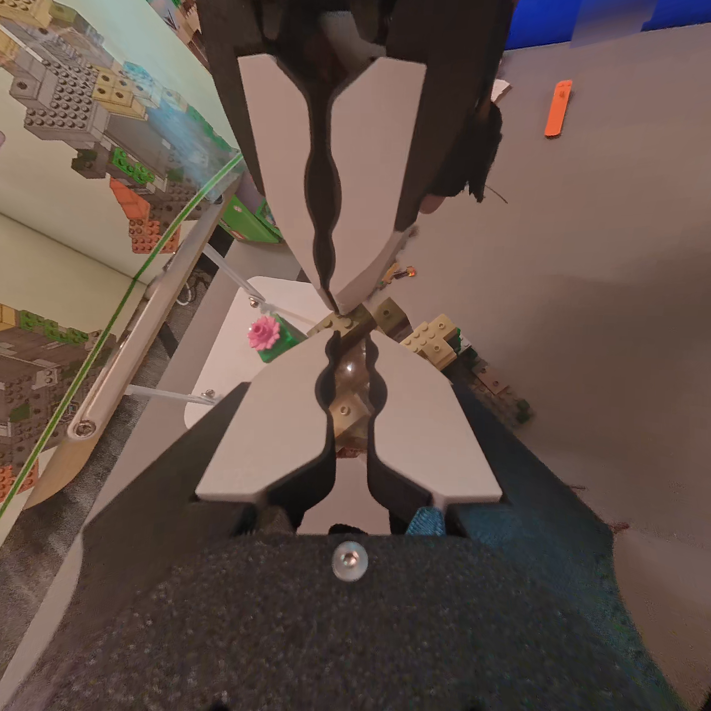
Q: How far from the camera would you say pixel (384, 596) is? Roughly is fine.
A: about 0.05 m
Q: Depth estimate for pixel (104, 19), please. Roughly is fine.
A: about 0.18 m
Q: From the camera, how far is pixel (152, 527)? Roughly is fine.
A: about 0.06 m
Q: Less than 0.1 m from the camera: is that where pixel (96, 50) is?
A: no
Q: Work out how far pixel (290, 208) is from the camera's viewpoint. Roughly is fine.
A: about 0.11 m
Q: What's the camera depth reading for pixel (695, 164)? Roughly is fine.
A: about 0.29 m
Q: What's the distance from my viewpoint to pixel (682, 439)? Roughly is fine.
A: about 0.23 m
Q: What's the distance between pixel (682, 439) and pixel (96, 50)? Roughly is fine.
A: about 0.47 m
